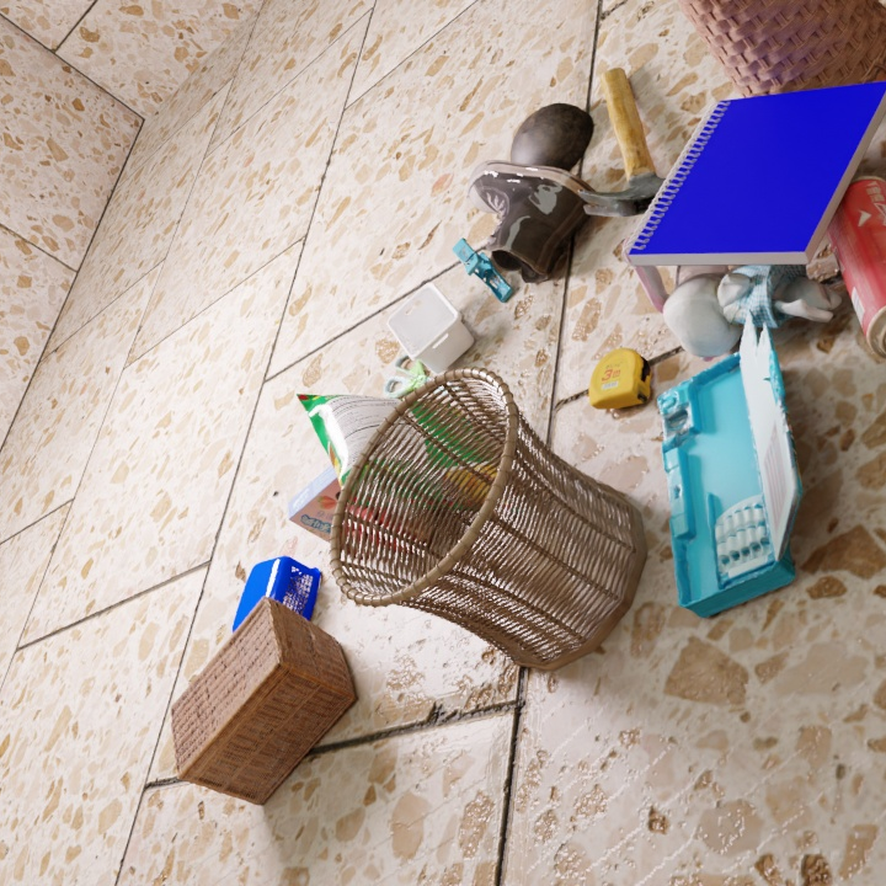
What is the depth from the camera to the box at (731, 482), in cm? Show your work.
Edge pixels: (719, 361), (746, 601)
Actual span across the view ~ 19.5 cm
Span in pixels = sqrt((746 - 719)**2 + (601 - 361)**2) = 242 px
Focal length ~ 1130 px
Depth = focal length * actual span / span in pixels = 1130 * 19.5 / 242 = 91.1 cm
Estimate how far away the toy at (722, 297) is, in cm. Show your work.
Edge pixels: (657, 306), (838, 306)
Actual span across the view ~ 16.2 cm
Span in pixels = 838 - 657 = 181 px
Depth = focal length * actual span / span in pixels = 1130 * 16.2 / 181 = 101.1 cm
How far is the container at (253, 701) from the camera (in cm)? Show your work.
Edge pixels: (323, 629), (192, 783)
Actual span across the view ~ 22.2 cm
Span in pixels = sqrt((323 - 192)**2 + (783 - 629)**2) = 202 px
Depth = focal length * actual span / span in pixels = 1130 * 22.2 / 202 = 124.2 cm
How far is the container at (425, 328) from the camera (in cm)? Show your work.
Edge pixels: (404, 303), (457, 359)
Actual span across the view ~ 9.7 cm
Span in pixels = sqrt((457 - 404)**2 + (359 - 303)**2) = 77 px
Depth = focal length * actual span / span in pixels = 1130 * 9.7 / 77 = 142.4 cm
